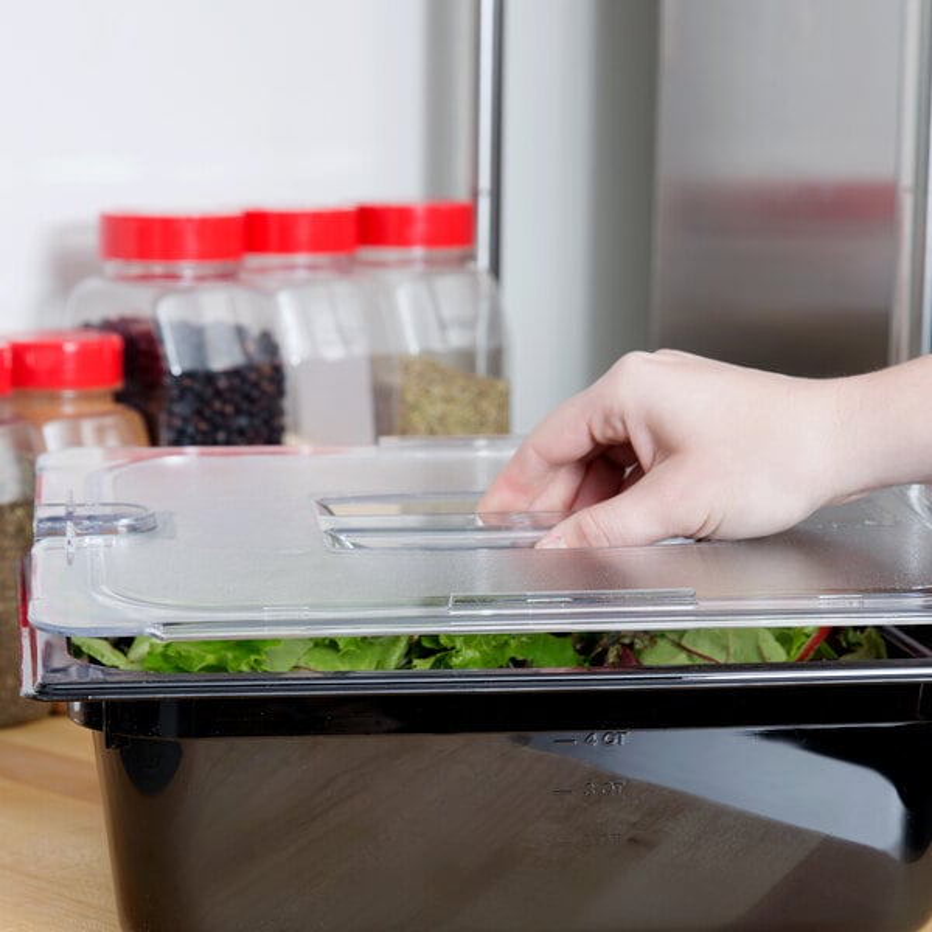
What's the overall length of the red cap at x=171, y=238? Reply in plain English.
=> Roughly 7 cm at its longest.
